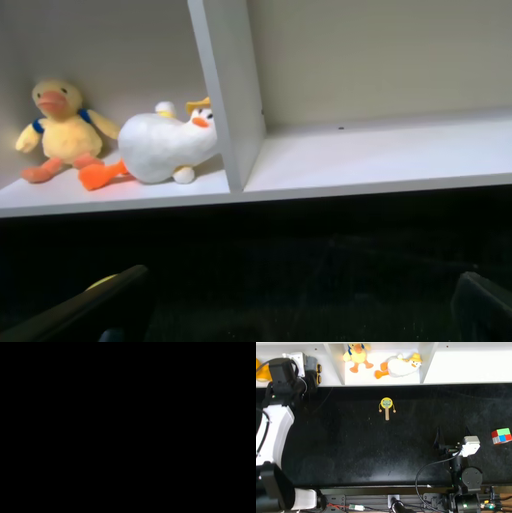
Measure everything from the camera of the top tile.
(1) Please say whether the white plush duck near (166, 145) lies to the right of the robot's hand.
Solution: no
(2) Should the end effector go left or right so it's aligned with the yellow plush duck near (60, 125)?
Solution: left
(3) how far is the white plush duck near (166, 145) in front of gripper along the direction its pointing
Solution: 224 millimetres
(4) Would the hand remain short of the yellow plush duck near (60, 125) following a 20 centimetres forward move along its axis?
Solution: yes
